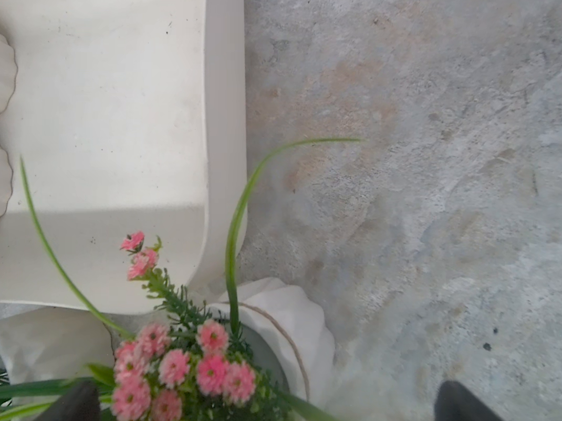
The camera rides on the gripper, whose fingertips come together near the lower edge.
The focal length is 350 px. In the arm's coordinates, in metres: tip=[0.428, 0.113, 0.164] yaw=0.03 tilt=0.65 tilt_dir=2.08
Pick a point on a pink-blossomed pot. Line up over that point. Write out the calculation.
Pink-blossomed pot: pixel (292, 313)
Going straight down, the gripper lands at: (350, 302)
Gap right in the picture ≈ -0.025 m
Gap up in the picture ≈ 0.001 m
Picture right, in the arm's axes = (cos(yaw), sin(yaw)) = (cos(0.03), sin(0.03)) = (1.000, 0.030)
Picture up, in the arm's axes = (-sin(yaw), cos(yaw)) = (-0.030, 1.000)
Move = gap right · picture right + gap up · picture up = -0.025 · (1.000, 0.030) + 0.001 · (-0.030, 1.000) = (-0.025, 0.000) m
Target = tip + move = (0.428, 0.113) + (-0.025, 0.000) = (0.403, 0.113) m
Distance to move = √((-0.025)² + 0.000²) = 0.025 m
Already lined up (within 0.02 m)? 0.025 ≥ 0.02, so no
